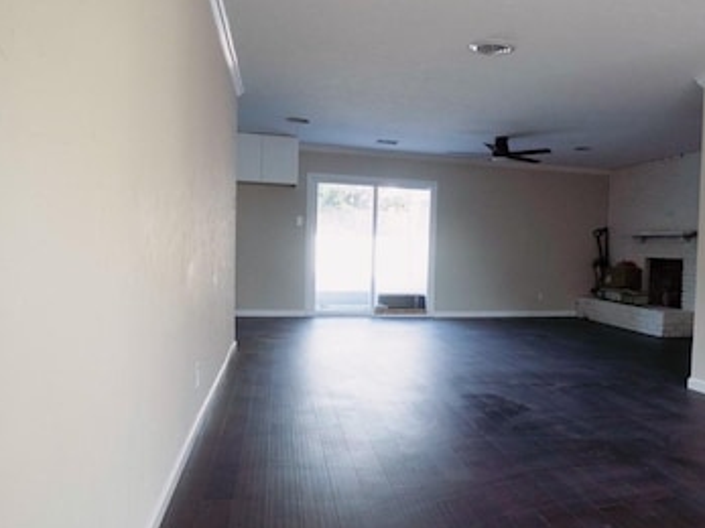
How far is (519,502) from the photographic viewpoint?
2.25 metres

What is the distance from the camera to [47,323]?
119 cm

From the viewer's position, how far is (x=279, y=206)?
8.34 metres

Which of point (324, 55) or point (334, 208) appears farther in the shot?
point (334, 208)

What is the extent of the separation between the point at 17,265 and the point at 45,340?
183 millimetres

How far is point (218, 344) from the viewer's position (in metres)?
4.45

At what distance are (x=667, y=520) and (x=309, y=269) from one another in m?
6.69

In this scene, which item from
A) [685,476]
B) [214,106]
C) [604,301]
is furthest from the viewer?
[604,301]

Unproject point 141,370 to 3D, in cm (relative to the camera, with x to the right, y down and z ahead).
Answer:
(-64, 34, 196)

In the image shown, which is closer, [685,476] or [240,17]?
[685,476]

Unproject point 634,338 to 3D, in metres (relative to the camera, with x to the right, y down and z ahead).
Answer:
(3.58, 0.94, 6.64)

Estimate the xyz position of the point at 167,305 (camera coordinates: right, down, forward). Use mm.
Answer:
(-681, 166, 2384)

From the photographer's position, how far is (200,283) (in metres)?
3.34

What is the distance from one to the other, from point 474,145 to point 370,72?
316 cm

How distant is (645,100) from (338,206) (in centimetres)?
472

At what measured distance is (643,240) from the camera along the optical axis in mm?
7956

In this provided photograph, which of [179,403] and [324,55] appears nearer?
[179,403]

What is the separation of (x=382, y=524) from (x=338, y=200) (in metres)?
6.64

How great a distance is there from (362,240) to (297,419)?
5243mm

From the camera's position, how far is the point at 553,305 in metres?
8.91

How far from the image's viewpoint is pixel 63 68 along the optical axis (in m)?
1.24

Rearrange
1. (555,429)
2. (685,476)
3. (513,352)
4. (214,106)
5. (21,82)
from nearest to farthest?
(21,82)
(685,476)
(555,429)
(214,106)
(513,352)

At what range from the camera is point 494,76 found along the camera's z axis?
14.6 feet
